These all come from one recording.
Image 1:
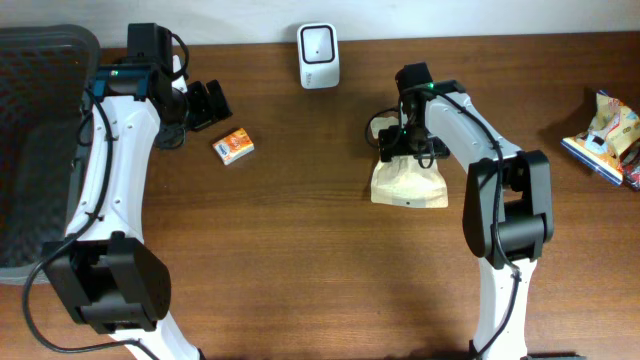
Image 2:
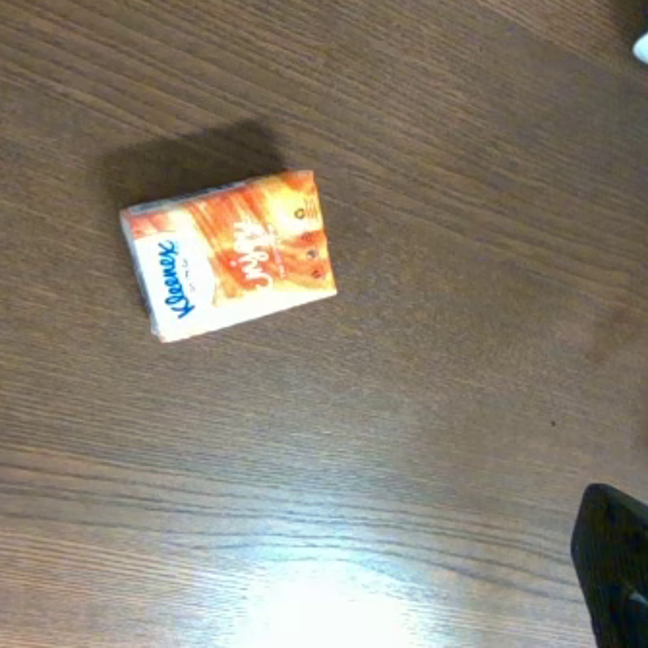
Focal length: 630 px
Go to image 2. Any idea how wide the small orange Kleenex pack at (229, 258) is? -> about 51 millimetres
